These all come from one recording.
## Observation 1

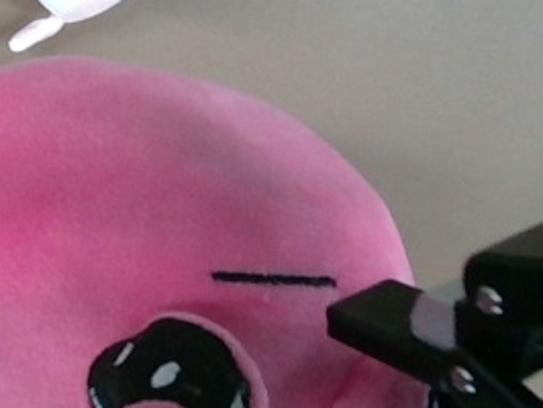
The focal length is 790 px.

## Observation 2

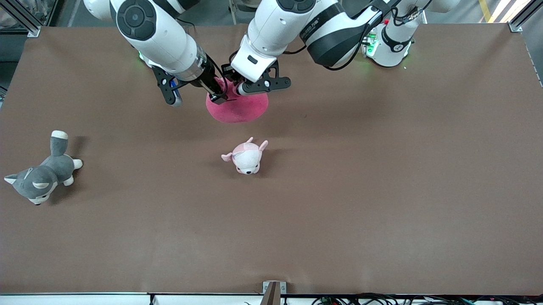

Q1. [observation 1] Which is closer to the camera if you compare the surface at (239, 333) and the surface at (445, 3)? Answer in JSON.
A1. {"result": "surface at (239, 333)"}

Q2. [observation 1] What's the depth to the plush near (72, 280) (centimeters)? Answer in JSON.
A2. {"result_cm": 18.5}

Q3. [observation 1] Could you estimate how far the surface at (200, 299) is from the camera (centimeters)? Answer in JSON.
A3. {"result_cm": 18.8}

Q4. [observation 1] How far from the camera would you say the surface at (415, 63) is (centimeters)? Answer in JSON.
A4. {"result_cm": 58.4}

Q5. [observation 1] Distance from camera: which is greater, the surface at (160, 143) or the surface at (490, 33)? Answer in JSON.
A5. {"result": "surface at (490, 33)"}

